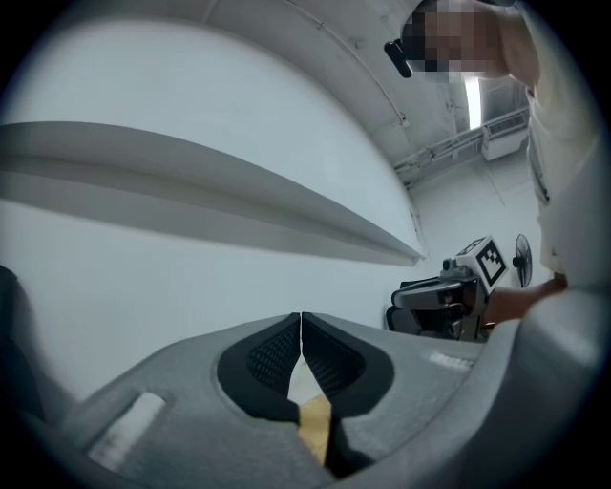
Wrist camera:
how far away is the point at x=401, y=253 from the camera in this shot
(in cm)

I'd say 149.9 cm.

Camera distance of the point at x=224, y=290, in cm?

Approximately 34.2 cm.

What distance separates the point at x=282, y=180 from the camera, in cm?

That's 36.1 cm.

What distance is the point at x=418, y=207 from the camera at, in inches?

Roughly 98.4 in.

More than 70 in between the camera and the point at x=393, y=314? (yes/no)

no

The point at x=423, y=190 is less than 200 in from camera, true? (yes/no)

yes

